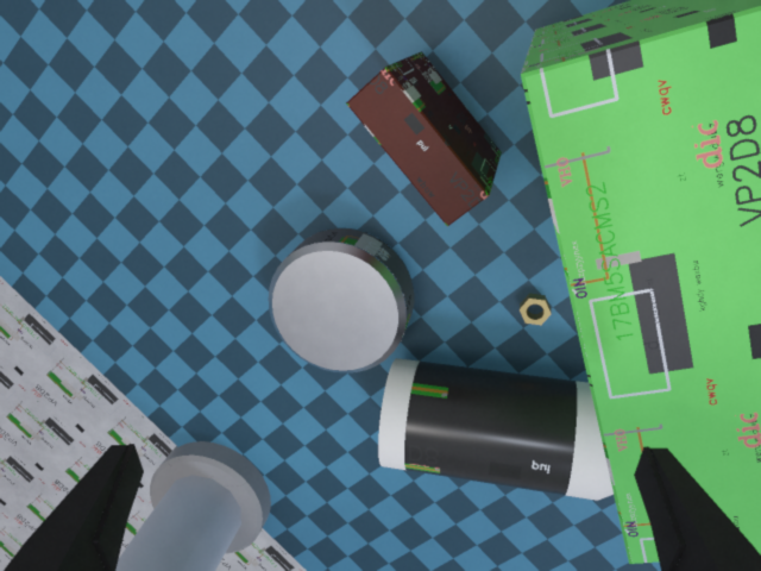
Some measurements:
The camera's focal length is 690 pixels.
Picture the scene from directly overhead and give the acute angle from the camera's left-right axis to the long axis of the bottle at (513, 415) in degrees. 1
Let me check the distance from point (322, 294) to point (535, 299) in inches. 5
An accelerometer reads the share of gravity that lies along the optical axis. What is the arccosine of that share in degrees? 26
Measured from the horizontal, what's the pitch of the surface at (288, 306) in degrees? 0
